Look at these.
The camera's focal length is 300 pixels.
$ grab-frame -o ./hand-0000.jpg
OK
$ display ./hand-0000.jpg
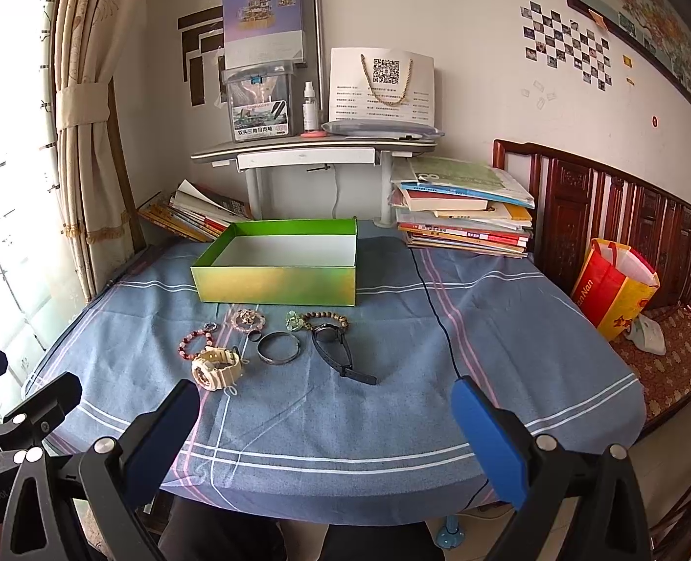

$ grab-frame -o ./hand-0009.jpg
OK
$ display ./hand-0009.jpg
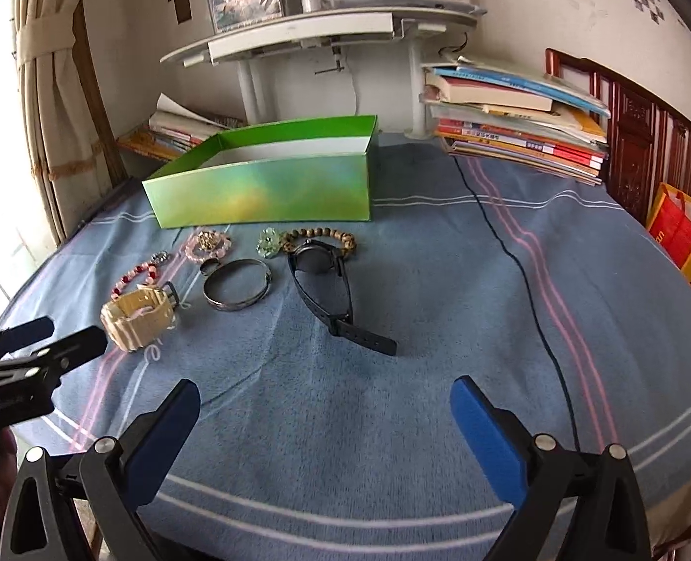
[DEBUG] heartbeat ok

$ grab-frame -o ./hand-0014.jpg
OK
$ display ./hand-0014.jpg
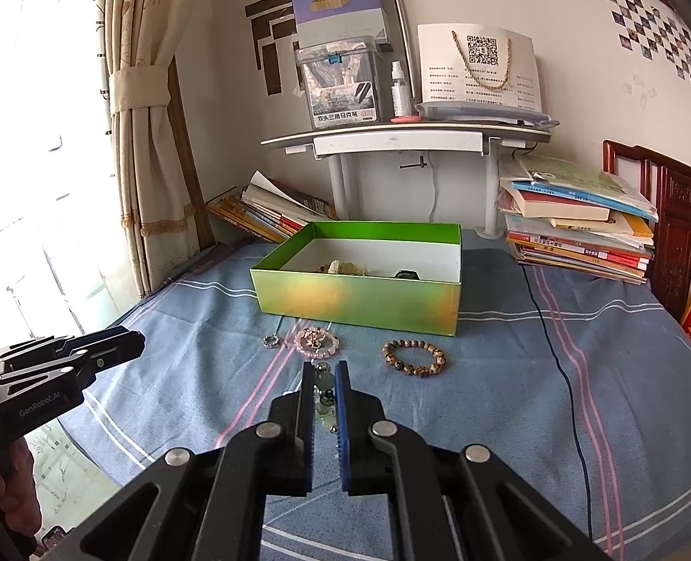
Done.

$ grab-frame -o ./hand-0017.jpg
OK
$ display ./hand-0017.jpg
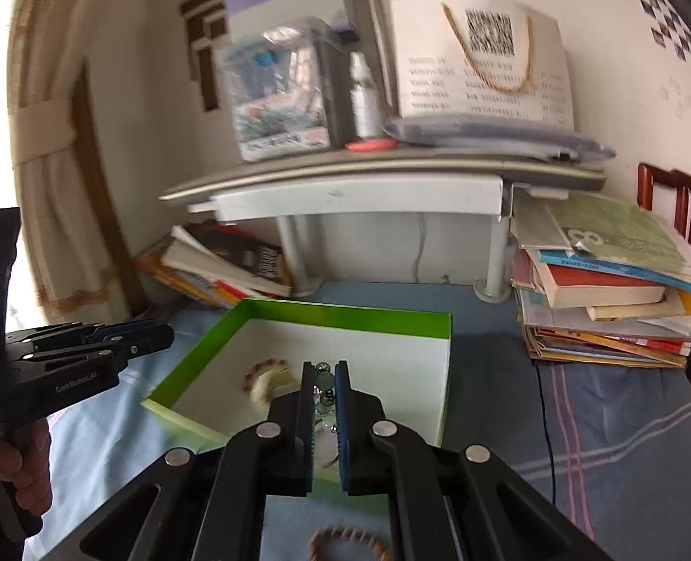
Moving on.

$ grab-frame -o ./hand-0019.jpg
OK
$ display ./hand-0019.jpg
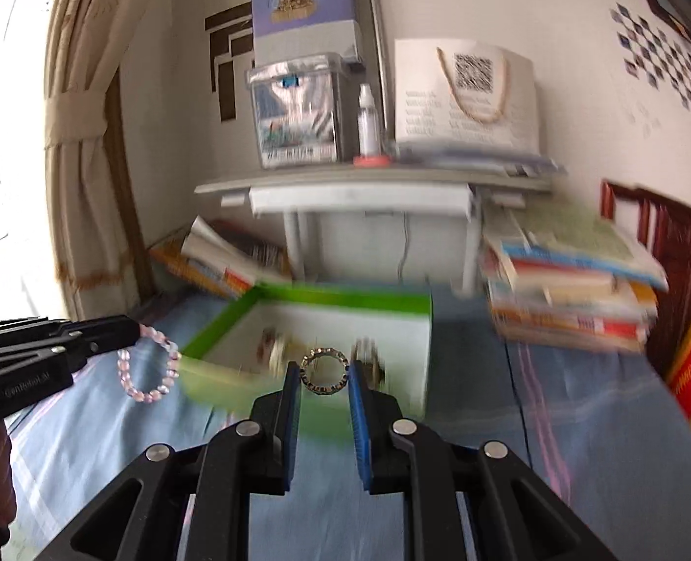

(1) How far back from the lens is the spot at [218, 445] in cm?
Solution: 6.3 cm.
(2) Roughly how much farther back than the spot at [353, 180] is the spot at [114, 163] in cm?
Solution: 10.6 cm.
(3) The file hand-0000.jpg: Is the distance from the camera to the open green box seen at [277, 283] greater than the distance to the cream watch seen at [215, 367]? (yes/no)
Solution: Yes.
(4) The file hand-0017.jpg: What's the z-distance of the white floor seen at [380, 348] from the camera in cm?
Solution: 34.7 cm.
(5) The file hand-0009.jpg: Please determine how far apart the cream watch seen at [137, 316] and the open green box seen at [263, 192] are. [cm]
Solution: 17.5 cm.
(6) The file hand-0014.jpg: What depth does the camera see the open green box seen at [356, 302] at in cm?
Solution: 36.5 cm.
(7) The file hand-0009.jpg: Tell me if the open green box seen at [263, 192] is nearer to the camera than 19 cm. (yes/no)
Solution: No.
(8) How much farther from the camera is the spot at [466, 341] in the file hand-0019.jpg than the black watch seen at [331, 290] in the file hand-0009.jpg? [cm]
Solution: 17.8 cm.
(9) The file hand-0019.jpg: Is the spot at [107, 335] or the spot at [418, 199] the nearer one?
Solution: The spot at [107, 335].
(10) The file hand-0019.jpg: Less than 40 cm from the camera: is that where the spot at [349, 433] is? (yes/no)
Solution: Yes.
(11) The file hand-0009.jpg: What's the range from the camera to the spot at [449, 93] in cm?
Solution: 34.3 cm.
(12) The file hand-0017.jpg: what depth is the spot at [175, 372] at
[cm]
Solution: 27.9 cm.
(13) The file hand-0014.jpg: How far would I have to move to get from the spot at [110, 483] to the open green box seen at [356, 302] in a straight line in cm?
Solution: 36.3 cm.
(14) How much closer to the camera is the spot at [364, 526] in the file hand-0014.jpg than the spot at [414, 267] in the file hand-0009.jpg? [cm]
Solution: 7.9 cm.
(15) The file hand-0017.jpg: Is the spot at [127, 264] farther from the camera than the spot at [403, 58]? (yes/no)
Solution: Yes.
